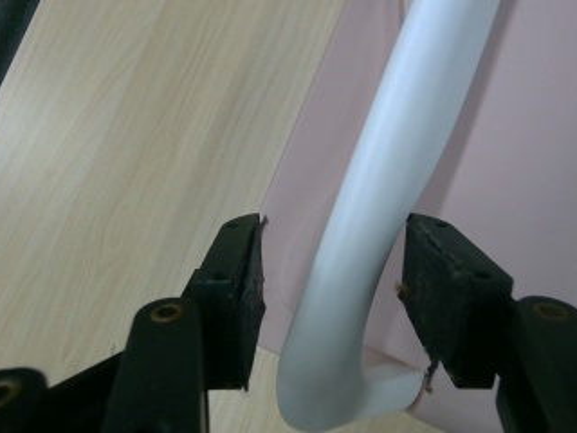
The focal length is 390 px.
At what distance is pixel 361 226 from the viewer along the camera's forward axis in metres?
0.091

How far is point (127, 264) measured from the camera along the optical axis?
0.330 metres

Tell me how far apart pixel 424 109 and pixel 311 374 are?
68mm

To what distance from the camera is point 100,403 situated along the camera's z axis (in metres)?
0.064

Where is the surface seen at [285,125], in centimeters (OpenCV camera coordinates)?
(-0.2, -7.4, 31.7)

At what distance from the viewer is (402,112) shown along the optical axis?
9.0 centimetres

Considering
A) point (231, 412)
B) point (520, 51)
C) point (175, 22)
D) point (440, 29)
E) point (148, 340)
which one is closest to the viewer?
point (148, 340)

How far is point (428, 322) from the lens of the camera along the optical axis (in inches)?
3.46

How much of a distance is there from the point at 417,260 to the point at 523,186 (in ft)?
0.326

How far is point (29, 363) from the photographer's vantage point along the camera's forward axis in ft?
1.106

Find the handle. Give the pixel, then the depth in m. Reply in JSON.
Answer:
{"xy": [390, 206], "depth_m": 0.092}

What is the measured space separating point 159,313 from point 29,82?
39.2cm

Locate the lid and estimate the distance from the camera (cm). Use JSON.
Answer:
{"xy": [572, 152], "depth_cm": 15.9}

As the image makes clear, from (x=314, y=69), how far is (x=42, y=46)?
0.256 metres

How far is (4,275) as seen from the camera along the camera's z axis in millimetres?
350

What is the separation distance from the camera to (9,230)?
0.354 metres

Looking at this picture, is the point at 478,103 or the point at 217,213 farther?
the point at 217,213

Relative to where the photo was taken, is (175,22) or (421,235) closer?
(421,235)

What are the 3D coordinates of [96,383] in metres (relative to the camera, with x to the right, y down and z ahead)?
(-0.031, 0.027, 0.065)
